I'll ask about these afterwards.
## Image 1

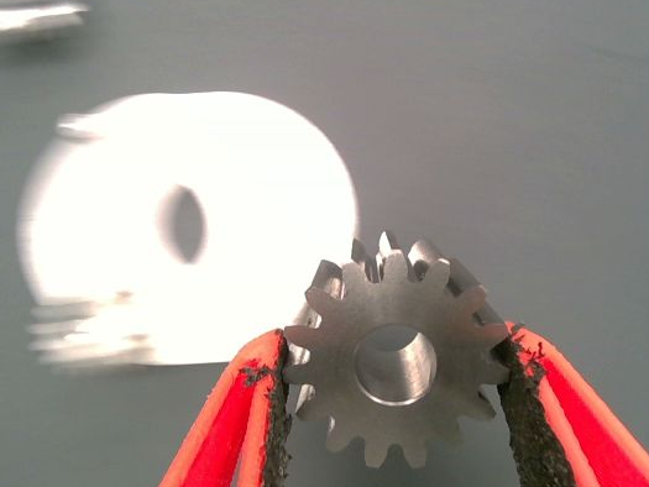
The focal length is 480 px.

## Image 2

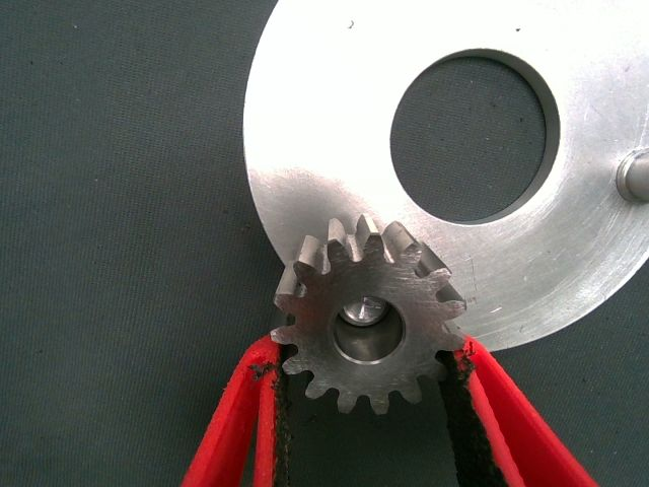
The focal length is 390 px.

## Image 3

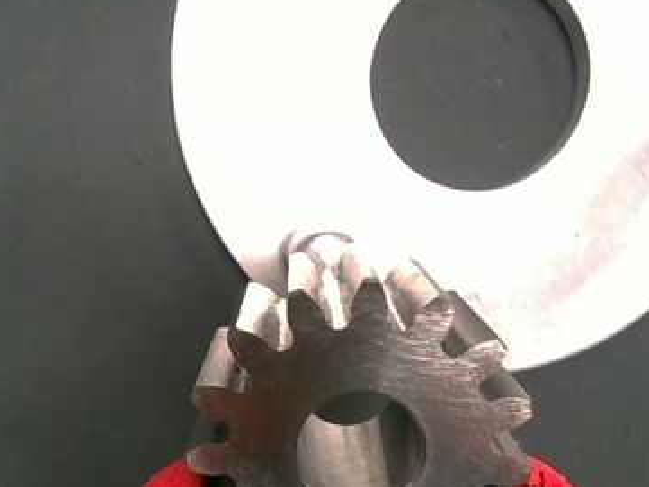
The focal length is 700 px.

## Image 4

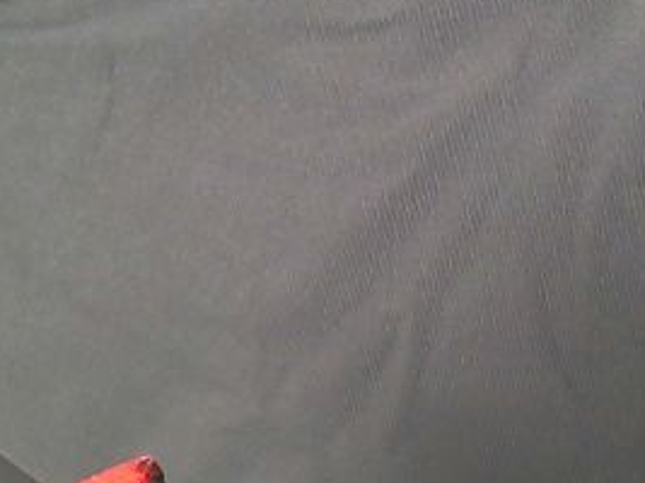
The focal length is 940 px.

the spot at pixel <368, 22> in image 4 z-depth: 0.195 m
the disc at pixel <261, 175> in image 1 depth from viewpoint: 0.240 m
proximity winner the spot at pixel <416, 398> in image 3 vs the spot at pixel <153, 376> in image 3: the spot at pixel <416, 398> in image 3
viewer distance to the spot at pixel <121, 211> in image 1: 0.244 m
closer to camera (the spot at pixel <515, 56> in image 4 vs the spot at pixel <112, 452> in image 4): the spot at pixel <515, 56> in image 4
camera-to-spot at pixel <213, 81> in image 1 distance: 0.247 m
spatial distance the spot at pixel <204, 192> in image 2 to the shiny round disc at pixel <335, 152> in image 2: 0.044 m
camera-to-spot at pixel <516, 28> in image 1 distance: 0.236 m
